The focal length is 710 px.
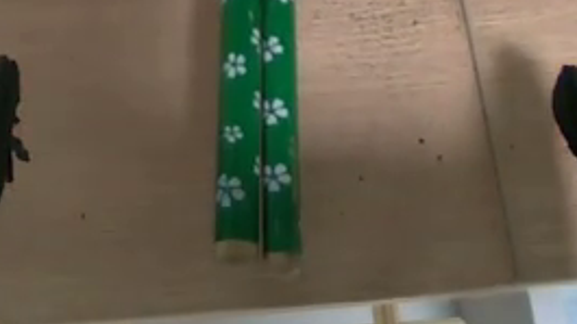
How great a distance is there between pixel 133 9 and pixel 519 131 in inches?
3.42

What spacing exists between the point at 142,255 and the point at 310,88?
4.9 cm

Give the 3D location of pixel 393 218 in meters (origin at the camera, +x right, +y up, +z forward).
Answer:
(0.021, -0.011, 0.147)

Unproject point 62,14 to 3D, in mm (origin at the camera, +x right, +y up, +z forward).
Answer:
(-50, 33, 153)

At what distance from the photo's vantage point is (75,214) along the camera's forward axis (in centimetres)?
14.4

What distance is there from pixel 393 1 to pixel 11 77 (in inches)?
3.32

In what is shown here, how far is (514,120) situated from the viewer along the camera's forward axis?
154 mm

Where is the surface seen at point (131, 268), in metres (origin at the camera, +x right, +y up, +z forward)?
(-0.031, -0.021, 0.142)

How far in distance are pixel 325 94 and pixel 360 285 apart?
4.0 cm

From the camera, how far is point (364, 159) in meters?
0.150

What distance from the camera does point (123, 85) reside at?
0.150m

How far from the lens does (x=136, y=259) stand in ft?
0.468

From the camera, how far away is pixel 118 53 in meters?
0.152

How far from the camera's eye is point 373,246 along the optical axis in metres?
0.145

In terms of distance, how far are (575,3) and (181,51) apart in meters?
0.088

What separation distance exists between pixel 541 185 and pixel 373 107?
0.037 meters

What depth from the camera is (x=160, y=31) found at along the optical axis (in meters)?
0.153

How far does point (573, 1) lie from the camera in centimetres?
16.1
